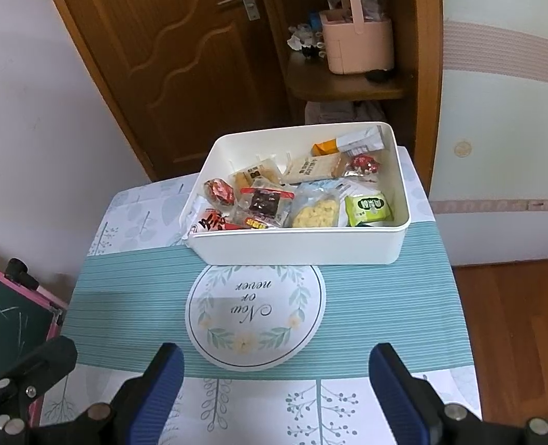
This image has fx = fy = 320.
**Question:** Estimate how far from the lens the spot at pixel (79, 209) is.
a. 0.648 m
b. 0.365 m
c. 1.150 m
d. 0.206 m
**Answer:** c. 1.150 m

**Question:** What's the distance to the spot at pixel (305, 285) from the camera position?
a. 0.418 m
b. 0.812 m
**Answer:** a. 0.418 m

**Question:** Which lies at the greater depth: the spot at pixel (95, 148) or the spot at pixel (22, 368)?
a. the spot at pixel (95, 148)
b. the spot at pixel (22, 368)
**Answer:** a. the spot at pixel (95, 148)

